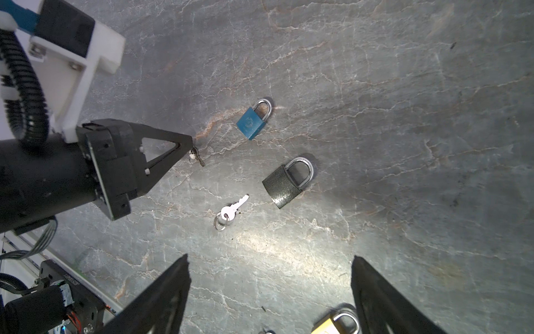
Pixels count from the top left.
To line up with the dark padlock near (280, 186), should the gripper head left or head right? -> Right.
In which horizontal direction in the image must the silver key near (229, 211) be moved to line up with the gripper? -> Right.
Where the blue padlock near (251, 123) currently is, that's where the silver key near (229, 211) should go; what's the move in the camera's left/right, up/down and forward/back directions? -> 2.7 centimetres right, 9.2 centimetres up, 1.5 centimetres back.
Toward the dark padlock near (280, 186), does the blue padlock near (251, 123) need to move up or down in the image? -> Down.
